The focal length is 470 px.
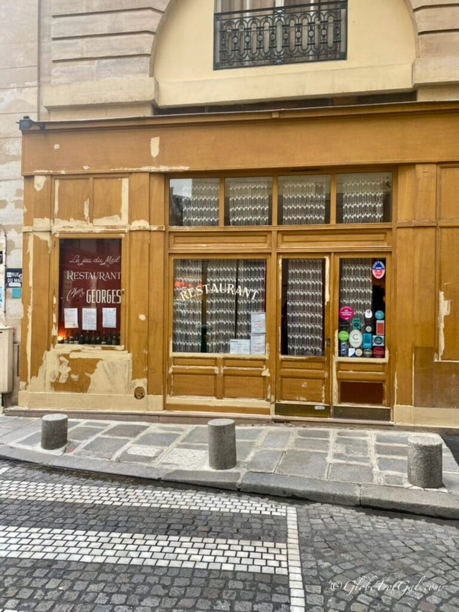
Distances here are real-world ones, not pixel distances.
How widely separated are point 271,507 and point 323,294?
3690mm

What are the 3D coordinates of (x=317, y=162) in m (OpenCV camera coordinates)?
(1.35, -2.21, 7.20)

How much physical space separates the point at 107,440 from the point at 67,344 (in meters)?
2.11

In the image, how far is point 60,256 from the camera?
8000 mm

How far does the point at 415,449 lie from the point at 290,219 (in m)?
4.04

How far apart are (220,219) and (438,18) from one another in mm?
4352

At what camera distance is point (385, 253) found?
7227 mm

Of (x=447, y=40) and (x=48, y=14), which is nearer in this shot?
(x=447, y=40)

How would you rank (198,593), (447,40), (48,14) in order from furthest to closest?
(48,14) → (447,40) → (198,593)

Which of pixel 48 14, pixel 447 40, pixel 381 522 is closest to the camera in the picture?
pixel 381 522

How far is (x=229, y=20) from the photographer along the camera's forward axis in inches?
299

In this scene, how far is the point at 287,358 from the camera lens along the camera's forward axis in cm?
743

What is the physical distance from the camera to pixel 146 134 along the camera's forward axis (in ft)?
24.9

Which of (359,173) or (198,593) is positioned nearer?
(198,593)

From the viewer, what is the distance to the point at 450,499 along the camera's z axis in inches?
181

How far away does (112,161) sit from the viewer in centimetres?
771

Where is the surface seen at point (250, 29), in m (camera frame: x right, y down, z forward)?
(0.34, -4.45, 7.54)

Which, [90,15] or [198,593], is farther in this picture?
[90,15]

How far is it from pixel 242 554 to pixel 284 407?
3860 millimetres

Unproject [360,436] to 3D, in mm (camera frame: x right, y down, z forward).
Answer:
(1872, 1872, 6703)

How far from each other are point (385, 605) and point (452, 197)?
5.70 m

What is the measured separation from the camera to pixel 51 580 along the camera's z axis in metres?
3.24

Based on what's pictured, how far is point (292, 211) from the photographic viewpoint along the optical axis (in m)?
7.56
